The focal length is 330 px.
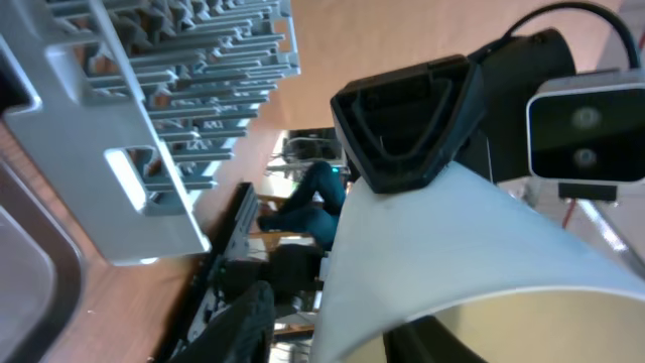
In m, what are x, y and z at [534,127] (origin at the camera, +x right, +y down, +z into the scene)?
(0.104, -0.027, 0.162)

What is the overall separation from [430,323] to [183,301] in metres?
0.42

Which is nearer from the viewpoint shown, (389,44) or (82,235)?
(82,235)

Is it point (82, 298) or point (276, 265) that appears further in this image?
point (276, 265)

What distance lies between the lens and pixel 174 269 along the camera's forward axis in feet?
1.31

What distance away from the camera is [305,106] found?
0.90m

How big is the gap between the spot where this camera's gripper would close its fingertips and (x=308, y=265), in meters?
0.33

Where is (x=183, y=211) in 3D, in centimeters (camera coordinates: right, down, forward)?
(-11.4, 2.3, 26.3)

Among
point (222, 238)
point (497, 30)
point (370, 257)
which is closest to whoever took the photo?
point (370, 257)

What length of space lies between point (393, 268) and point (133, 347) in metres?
0.35

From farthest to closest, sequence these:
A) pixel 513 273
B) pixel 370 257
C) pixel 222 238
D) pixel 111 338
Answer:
pixel 222 238, pixel 111 338, pixel 370 257, pixel 513 273

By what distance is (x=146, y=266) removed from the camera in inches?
13.79

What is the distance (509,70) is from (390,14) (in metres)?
0.65

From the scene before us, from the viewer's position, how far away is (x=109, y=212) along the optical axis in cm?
26.5

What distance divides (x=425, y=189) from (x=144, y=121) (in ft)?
0.62

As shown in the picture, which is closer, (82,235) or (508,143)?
(508,143)

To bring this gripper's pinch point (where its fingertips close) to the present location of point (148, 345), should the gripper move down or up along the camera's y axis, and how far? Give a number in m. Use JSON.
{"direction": "down", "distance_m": 0.141}

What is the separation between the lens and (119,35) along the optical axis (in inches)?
12.40

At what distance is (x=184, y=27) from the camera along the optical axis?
0.42 m

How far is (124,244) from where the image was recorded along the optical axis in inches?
11.33

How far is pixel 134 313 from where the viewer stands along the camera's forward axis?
13.02 inches

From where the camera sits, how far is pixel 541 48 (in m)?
0.18

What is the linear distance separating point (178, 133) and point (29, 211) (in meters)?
0.12

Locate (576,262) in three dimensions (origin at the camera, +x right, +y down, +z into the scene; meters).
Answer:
(0.056, 0.018, 0.072)

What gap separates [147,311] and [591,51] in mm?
1027

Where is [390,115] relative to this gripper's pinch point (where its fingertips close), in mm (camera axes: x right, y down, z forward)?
(33, -67, 65)

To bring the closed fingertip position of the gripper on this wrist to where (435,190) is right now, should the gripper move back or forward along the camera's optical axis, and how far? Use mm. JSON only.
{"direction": "forward", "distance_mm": 20}
